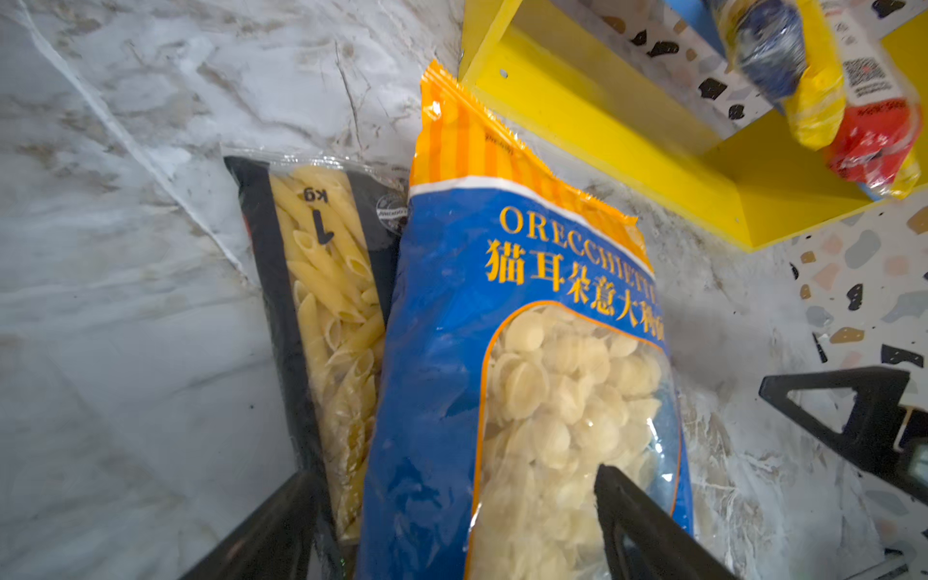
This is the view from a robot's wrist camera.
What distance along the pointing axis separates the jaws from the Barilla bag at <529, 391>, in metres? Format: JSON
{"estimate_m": 0.037}
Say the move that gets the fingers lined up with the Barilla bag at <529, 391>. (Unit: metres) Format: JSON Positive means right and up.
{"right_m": 0.029, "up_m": 0.004}
